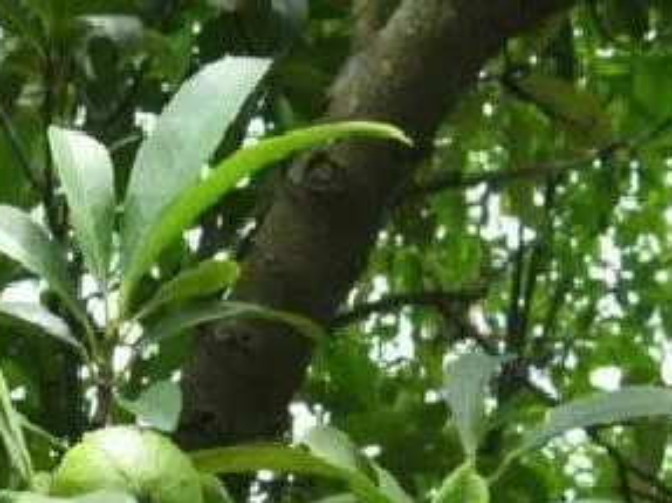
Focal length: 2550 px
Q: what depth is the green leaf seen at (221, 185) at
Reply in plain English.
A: That's 78.7 cm.
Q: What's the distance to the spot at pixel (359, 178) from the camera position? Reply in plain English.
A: 104.9 cm.
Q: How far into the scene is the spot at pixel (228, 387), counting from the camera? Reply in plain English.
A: Approximately 103.6 cm.
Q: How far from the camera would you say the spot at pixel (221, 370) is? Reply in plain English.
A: It's roughly 103.7 cm from the lens.
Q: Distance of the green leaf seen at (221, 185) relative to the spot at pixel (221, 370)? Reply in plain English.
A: I get 25.5 cm.
